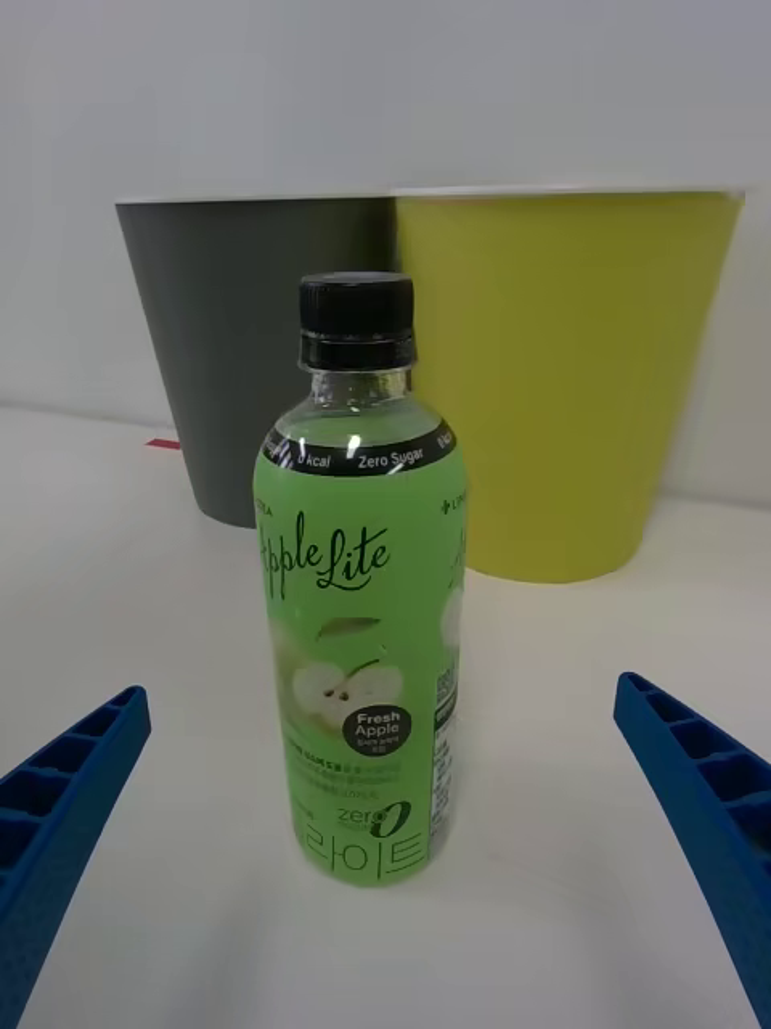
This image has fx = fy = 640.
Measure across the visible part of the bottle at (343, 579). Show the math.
Physical size ≈ 5.9 cm
Edge pixels: (264, 579), (463, 579)
Size in pixels = 463 - 264 = 199 px
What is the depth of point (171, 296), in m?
0.399
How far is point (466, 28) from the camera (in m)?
0.439
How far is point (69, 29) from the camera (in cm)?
54.8
